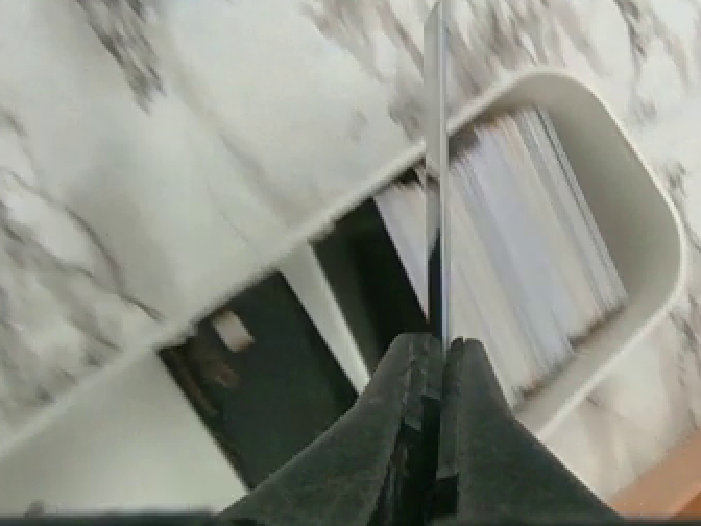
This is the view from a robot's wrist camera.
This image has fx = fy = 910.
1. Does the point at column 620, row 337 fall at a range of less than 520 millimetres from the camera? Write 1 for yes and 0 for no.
1
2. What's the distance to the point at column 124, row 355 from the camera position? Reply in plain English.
In camera coordinates, the point at column 124, row 355 has a depth of 317 millimetres.
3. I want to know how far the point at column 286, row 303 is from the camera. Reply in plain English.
The distance between the lens and the point at column 286, row 303 is 341 millimetres.
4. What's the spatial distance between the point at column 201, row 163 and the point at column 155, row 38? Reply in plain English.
The distance separating the point at column 201, row 163 and the point at column 155, row 38 is roughly 50 millimetres.
